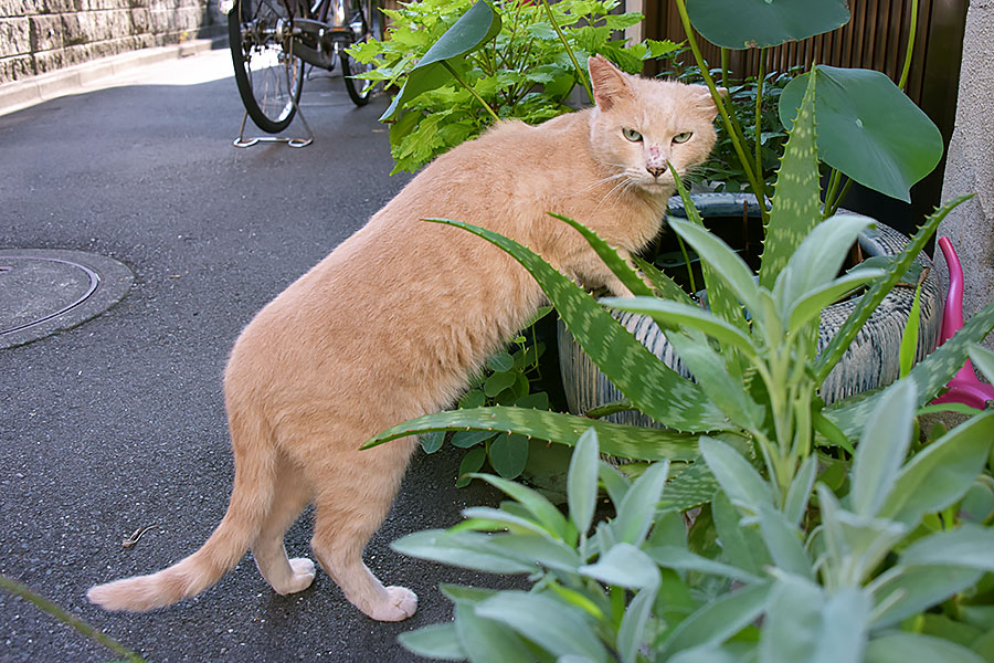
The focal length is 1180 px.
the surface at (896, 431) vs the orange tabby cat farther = orange tabby cat
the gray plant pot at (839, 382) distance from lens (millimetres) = 890
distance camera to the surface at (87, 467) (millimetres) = 1319
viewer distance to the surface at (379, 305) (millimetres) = 1016
